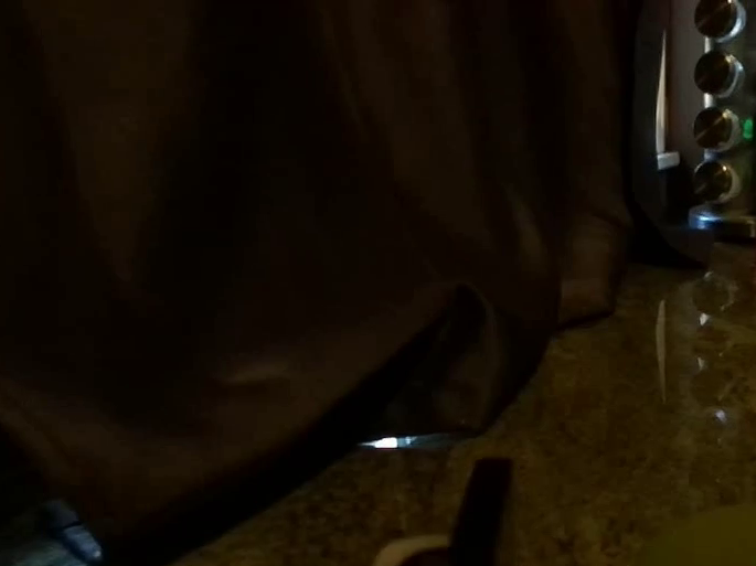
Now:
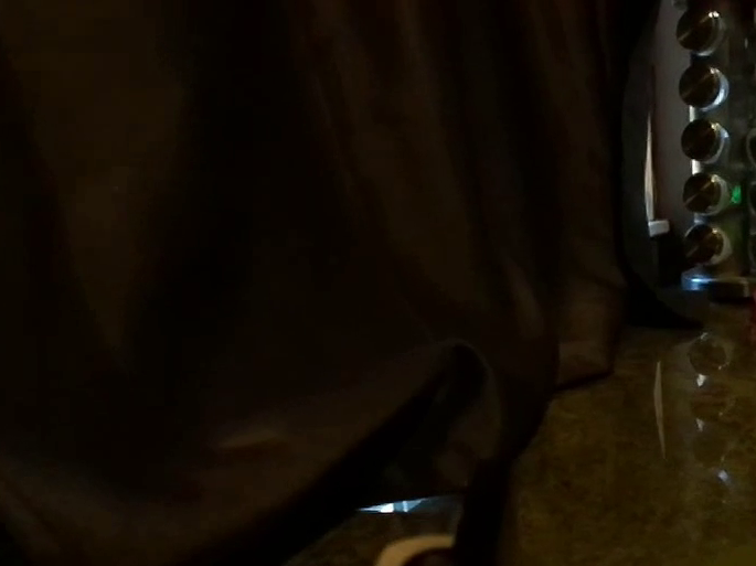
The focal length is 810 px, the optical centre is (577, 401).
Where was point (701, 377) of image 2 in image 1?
[704, 317]
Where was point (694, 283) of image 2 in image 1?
[701, 220]
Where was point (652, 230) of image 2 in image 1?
[662, 163]
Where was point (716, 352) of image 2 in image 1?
[719, 293]
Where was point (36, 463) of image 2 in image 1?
[54, 396]
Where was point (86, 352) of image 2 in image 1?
[97, 285]
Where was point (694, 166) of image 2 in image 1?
[707, 99]
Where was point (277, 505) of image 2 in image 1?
[282, 440]
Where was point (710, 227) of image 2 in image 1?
[719, 164]
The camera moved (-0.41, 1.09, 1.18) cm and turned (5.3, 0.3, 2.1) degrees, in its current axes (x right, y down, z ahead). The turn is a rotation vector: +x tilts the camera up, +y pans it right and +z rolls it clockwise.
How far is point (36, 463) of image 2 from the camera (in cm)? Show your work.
Same point in image 1: (54, 396)
Lens distortion: small
With the camera's turn undone = (54, 396) rotated by (-5.3, -0.3, -2.1) degrees = (47, 491)
Shift in y = 491 − 463 = 28 px
Pixels from centre = 491 − 401 = 90 px
Depth = (focal length × move down − pixels from centre × move ahead) / shift = (810 × 1.09 − 90 × 1.18) / 28 = (882.9 − 106.2) / 28 = 776.7 / 28 = 27.7 cm
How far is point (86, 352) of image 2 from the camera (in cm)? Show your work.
Same point in image 1: (97, 285)
Lens distortion: small
With the camera's turn undone = (97, 285) rotated by (-5.3, -0.3, -2.1) degrees = (93, 378)
Shift in y = 378 − 352 = 26 px
Pixels from centre = 378 − 401 = -23 px
Depth = (focal length × move down − pixels from centre × move ahead) / shift = (810 × 1.09 − (-23) × 1.18) / 26 = (882.9 − (-27.14)) / 26 = 910.04 / 26 = 35.0 cm
